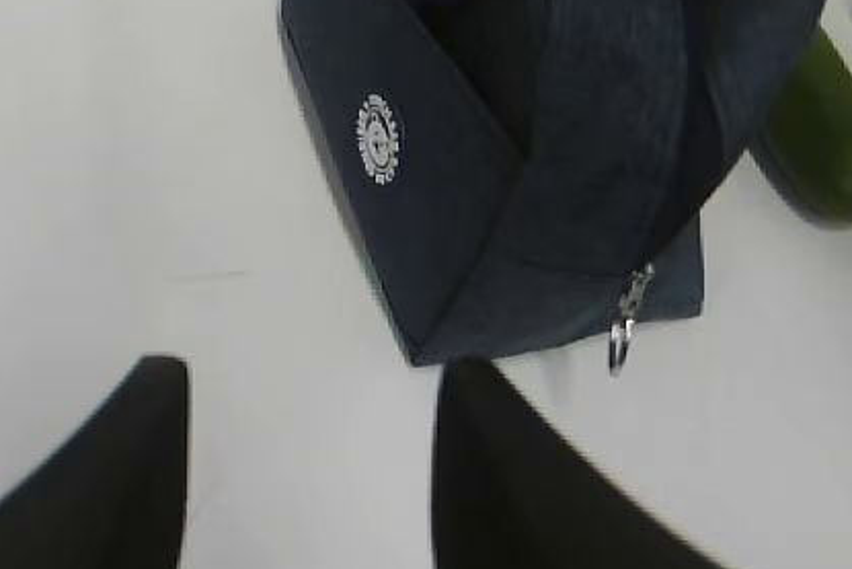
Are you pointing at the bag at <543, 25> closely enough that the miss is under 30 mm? no
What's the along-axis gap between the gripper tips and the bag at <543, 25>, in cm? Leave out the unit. 15.6
